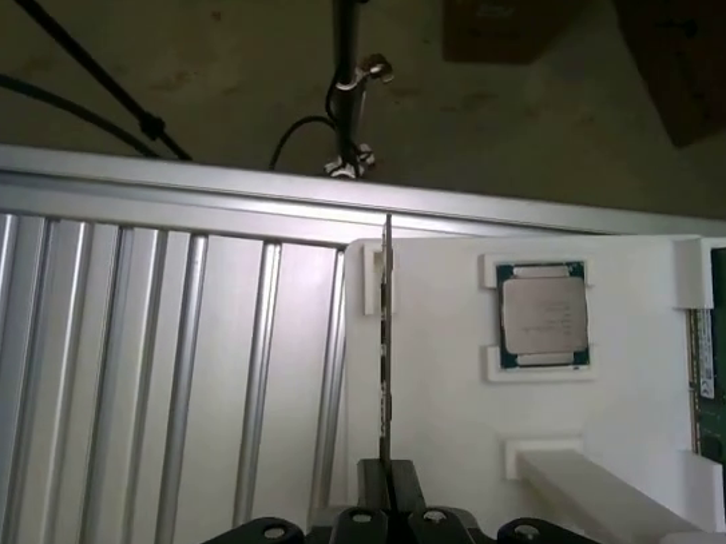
Operator: Checking: how far is the point at (613, 203) from my camera right now? No need to be exact.
Robot: Approximately 1163 mm.
Operator: Which is closest to the camera between the floor at pixel (190, 72) and the white holder at pixel (443, 408)?
Robot: The white holder.
Operator: depth from camera for the point at (158, 20)
No need to be exact.
Robot: Approximately 1149 mm.
Operator: The point at (677, 114) is further than the point at (619, 381) by how much? No need to be exact.
Robot: Approximately 873 mm.
Operator: The point at (645, 289) closer than 600 mm to the lens?
Robot: Yes.
Operator: Find the depth of the point at (651, 415). No need to be exact.
Robot: Approximately 276 mm.
Operator: how far away is the floor at pixel (190, 72) from the white holder at pixel (443, 408)
No need to be exact.
Robot: Approximately 1086 mm.
Operator: Depth estimate for the point at (123, 257), please. No need to be exact.
Robot: Approximately 281 mm.
